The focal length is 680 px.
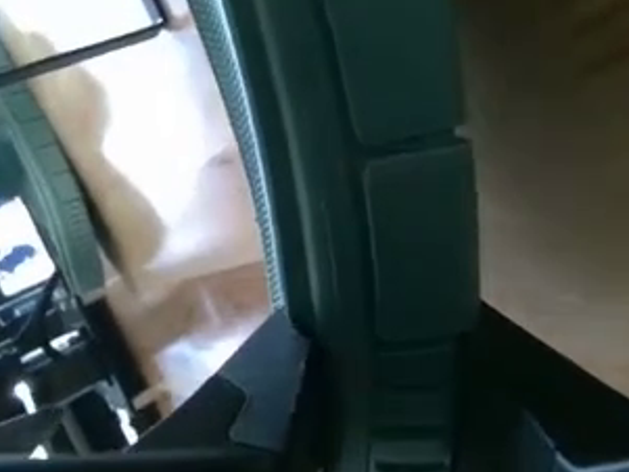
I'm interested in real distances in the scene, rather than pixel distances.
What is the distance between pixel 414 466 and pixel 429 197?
1.51 inches

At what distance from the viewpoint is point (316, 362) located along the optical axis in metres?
0.08

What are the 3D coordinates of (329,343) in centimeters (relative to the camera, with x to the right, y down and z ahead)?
(0.2, 1.4, 8.7)

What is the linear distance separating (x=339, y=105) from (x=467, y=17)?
0.06 m

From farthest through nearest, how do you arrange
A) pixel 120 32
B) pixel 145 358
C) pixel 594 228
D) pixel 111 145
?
pixel 145 358 > pixel 111 145 > pixel 120 32 > pixel 594 228

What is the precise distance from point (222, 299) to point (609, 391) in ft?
0.91

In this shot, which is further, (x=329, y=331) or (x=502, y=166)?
(x=502, y=166)

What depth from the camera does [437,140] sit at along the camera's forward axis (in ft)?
0.26

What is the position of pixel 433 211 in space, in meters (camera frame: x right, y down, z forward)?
(0.014, -0.003, 0.082)

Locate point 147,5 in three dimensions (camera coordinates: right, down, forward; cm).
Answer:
(-6.2, -8.6, 24.8)

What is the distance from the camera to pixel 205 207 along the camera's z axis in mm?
300

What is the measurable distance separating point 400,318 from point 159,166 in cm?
26.1

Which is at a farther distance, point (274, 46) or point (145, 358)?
point (145, 358)

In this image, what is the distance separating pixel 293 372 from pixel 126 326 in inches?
22.19

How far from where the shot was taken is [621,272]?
125 mm

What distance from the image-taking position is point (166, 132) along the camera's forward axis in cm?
30.1

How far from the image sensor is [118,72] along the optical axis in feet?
1.05

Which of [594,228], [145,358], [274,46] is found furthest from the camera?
[145,358]

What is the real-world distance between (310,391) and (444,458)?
0.104ft

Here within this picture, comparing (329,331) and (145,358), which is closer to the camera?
(329,331)

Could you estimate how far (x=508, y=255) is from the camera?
0.487 ft

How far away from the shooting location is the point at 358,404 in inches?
3.54

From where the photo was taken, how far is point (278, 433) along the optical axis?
0.06 metres
